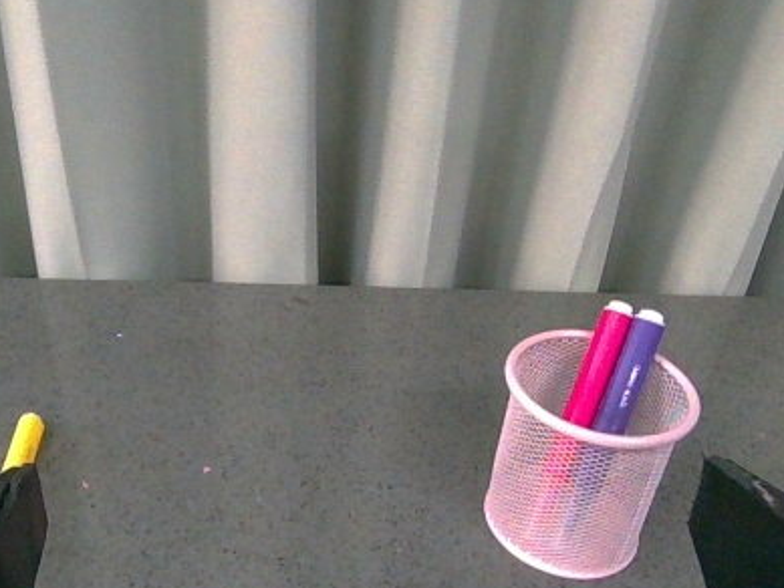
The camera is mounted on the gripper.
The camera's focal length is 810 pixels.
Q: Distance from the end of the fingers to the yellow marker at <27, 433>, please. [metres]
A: 0.408
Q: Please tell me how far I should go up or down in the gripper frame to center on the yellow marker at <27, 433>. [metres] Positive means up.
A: -0.224
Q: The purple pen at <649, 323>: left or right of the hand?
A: right
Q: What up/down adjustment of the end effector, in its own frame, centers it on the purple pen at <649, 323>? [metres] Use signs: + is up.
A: -0.108
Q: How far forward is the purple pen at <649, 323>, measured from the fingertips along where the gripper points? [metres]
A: 0.230
